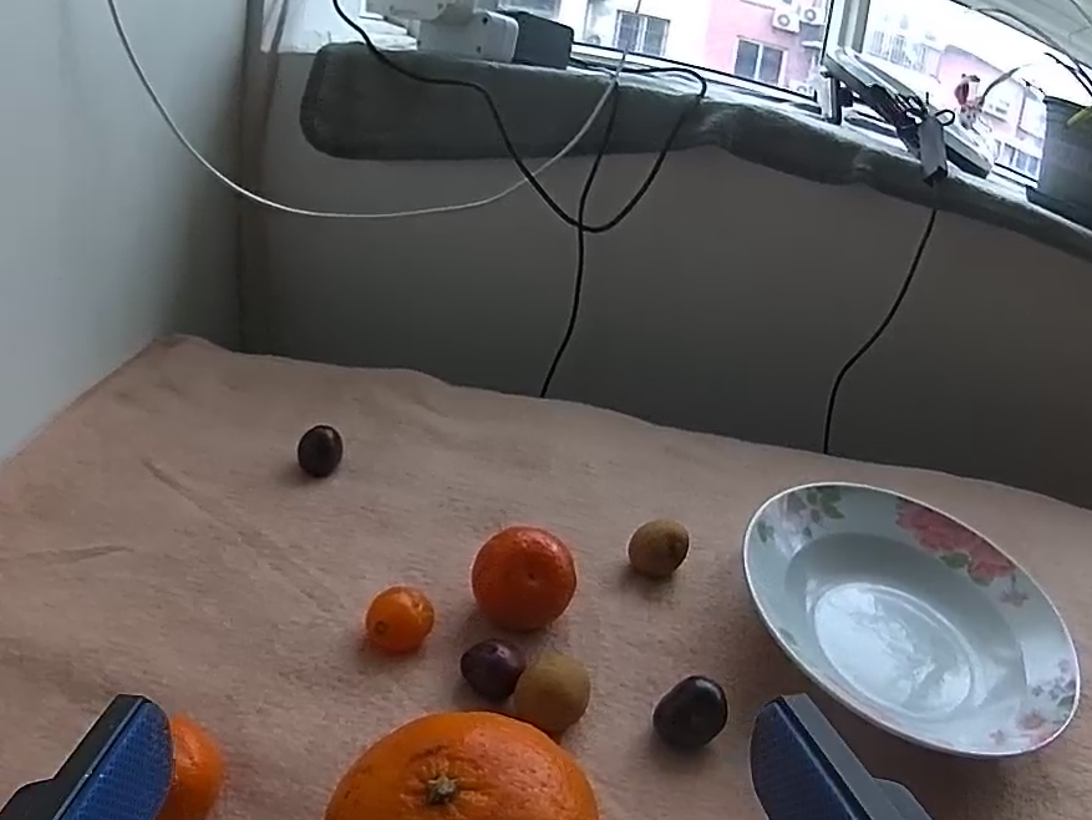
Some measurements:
[request] Can you tell me if the mandarin is narrow enough for a gripper that opens to 0.9 inches? True or false?
[reply] False.
[request] Is the power strip farther from the camera than the mandarin? Answer farther if so, closer if not.
[reply] farther
[request] Which way in the image, up or down, should the robot move the power strip to put it at the mandarin?
[reply] down
